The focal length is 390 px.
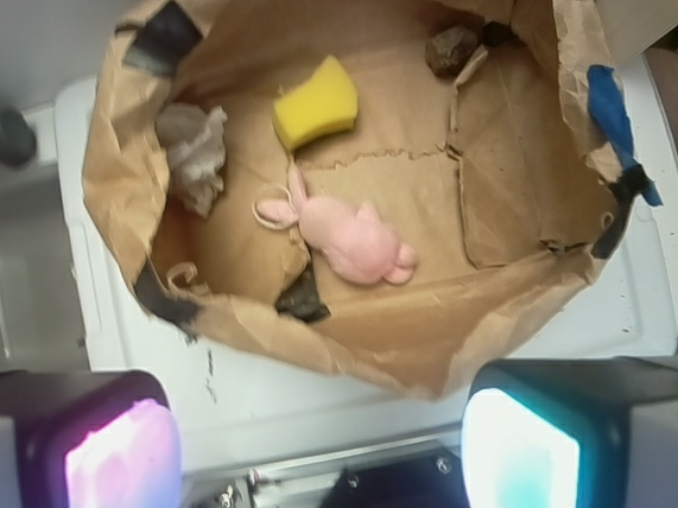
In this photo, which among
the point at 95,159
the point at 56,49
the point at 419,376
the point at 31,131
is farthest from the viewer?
the point at 31,131

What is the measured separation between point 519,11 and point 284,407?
279 mm

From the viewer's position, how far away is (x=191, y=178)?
227 mm

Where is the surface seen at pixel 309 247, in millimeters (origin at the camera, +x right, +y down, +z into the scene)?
(-19, -4, 258)

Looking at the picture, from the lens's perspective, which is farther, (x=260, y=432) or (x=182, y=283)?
(x=260, y=432)

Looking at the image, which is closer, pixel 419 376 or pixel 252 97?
pixel 419 376

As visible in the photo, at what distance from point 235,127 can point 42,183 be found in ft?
0.535

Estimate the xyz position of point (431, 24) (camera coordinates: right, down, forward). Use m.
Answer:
(0.065, -0.159, 0.269)

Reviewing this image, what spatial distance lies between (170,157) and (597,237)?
0.683 ft

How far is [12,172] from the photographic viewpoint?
27.6 cm

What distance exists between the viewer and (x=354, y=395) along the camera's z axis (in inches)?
10.33

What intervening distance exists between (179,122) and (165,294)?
0.143m

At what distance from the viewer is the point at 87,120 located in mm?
270

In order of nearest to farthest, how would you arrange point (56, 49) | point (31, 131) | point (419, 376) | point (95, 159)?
point (419, 376) < point (95, 159) < point (56, 49) < point (31, 131)

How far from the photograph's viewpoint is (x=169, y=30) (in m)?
0.170

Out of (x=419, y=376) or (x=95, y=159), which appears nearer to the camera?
(x=419, y=376)

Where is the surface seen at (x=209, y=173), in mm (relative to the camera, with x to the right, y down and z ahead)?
(-80, -50, 238)

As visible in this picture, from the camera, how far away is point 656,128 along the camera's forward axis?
28.1 cm

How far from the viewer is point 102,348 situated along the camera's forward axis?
0.261m

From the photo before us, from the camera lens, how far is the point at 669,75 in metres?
0.383

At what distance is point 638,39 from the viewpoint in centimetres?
25.4

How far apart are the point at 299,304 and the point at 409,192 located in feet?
0.342

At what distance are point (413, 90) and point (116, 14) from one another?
0.656 feet
